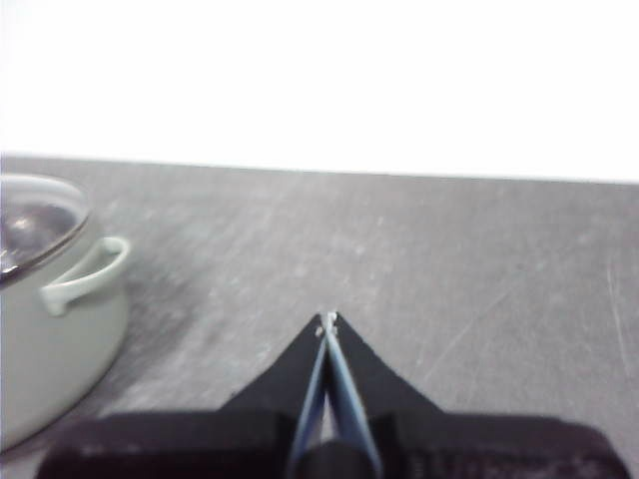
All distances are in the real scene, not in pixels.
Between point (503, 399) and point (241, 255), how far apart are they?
338mm

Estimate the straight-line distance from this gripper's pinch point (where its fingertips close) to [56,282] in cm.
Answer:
24.8

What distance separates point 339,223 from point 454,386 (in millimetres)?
314

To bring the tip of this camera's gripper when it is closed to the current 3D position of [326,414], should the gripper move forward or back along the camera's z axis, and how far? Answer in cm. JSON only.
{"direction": "forward", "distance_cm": 17.9}

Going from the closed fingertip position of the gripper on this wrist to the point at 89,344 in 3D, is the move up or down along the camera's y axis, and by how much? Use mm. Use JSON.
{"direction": "down", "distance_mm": 55}

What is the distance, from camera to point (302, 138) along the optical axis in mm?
798

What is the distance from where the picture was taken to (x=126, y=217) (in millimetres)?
673

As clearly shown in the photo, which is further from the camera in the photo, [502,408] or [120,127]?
[120,127]

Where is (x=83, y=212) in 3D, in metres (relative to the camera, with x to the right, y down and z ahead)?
(-0.195, -0.021, 0.362)

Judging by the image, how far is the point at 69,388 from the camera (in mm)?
330

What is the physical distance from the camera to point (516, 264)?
522 millimetres

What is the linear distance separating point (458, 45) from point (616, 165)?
31.2 centimetres

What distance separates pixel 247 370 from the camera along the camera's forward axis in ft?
1.284

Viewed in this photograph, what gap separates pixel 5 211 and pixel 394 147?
0.558 meters

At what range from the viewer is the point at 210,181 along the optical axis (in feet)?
2.587

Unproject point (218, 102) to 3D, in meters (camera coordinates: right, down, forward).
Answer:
(-0.194, -0.241, 0.800)

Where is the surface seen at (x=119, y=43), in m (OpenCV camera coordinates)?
(-0.361, -0.338, 0.784)

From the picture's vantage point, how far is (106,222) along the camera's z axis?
658 mm

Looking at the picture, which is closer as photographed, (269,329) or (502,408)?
(502,408)

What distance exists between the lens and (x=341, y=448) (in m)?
0.092

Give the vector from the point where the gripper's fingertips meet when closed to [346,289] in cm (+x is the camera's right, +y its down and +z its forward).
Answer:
(2.1, 3.1, 35.7)

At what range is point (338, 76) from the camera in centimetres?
73.4

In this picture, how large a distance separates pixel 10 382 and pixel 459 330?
0.357m

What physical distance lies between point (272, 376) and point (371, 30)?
696mm

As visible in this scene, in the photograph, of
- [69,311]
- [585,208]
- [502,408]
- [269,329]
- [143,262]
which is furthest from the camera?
[585,208]

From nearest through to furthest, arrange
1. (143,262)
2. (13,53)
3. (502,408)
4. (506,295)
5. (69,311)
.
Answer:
(69,311) < (502,408) < (506,295) < (143,262) < (13,53)
